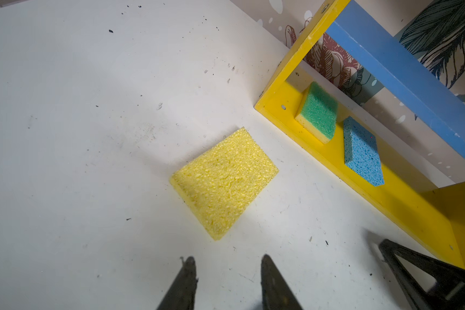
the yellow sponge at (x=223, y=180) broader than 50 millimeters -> yes
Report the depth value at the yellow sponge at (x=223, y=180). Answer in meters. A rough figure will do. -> 0.20
